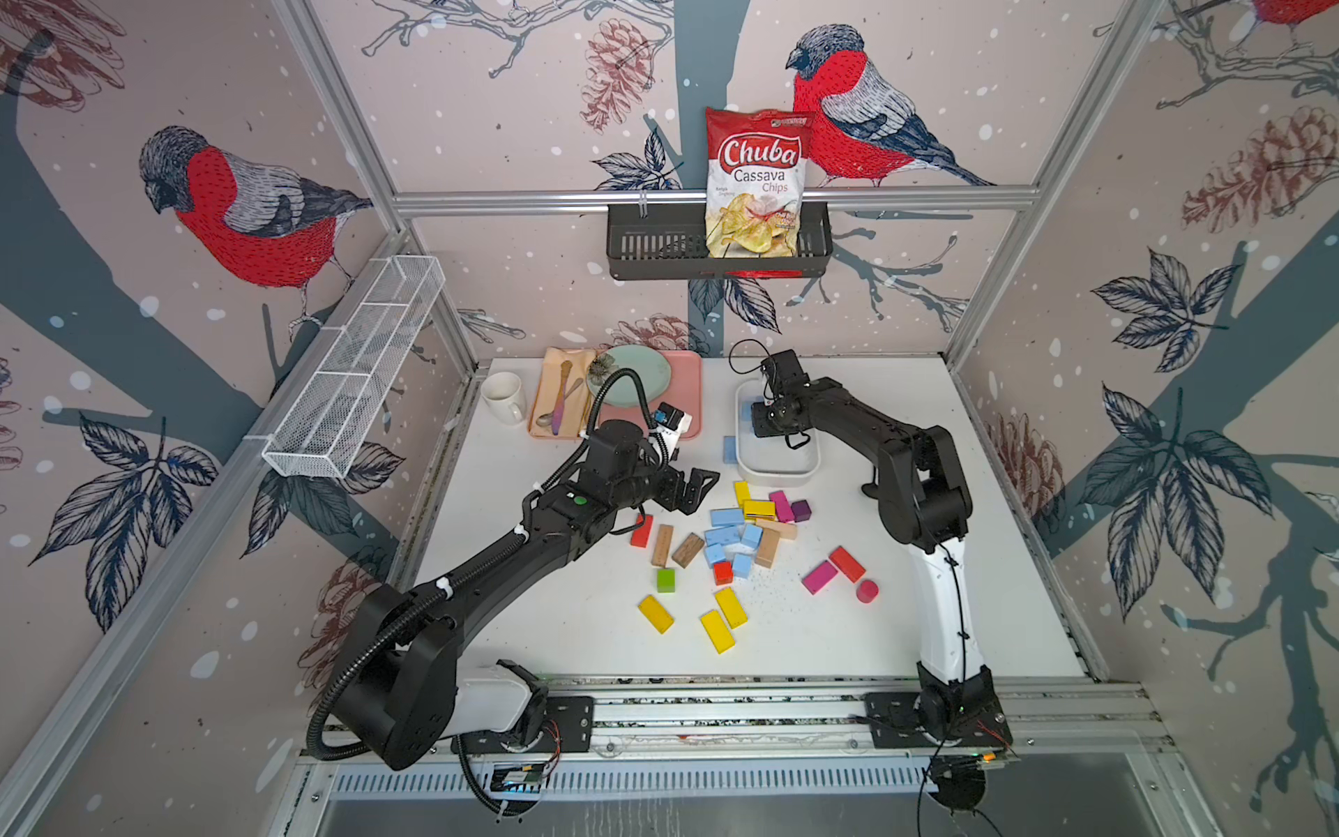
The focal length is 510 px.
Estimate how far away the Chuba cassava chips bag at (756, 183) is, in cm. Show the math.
Physical size: about 17.4 cm
Edge pixels: (704, 183), (807, 183)
Apparent size = 807 - 704 = 103 px
Depth = focal length * physical size / apparent size = 510 * 17.4 / 103 = 86.2 cm
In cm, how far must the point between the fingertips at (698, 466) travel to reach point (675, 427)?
12.1
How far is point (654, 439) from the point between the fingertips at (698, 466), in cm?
14.3
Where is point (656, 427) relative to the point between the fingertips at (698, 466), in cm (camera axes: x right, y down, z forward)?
-6.1, -6.8, -12.1
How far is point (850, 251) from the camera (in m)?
1.059
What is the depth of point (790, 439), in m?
0.936
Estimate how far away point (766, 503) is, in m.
0.978
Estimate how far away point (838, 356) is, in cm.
127.2
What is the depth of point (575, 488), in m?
0.655
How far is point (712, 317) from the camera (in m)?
1.189
